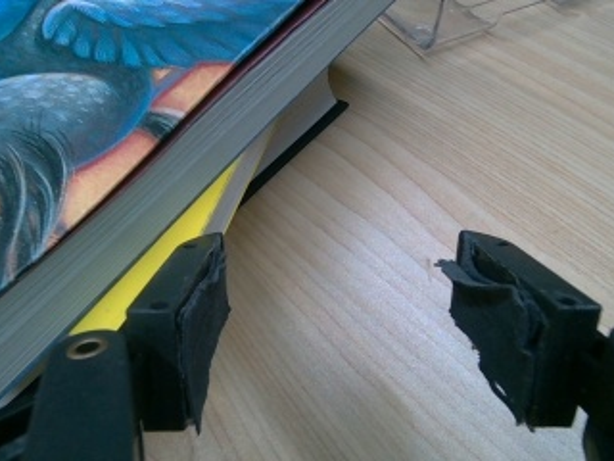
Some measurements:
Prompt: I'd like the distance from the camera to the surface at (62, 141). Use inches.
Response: 3.5 inches

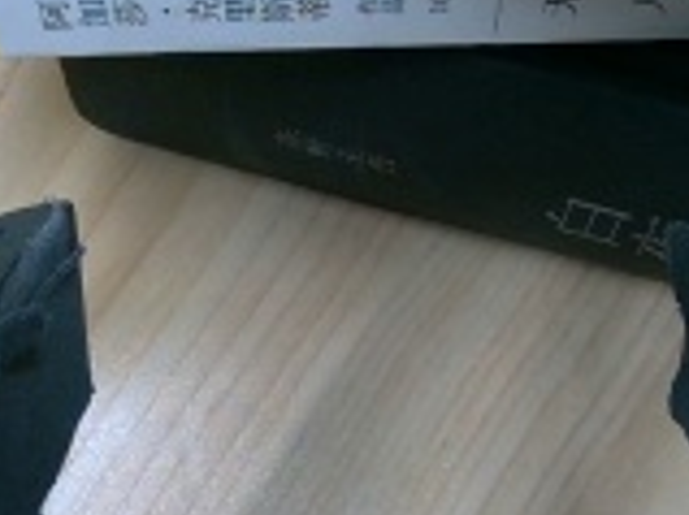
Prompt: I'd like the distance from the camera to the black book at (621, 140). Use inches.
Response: 4.7 inches

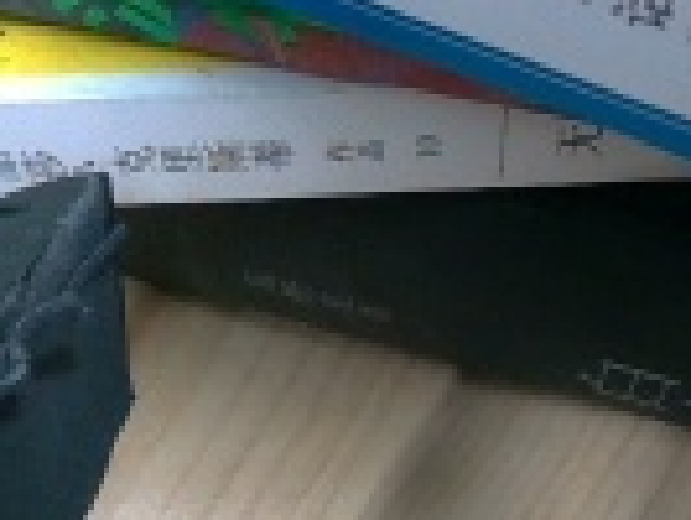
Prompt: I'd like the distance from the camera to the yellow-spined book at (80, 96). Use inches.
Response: 4.0 inches

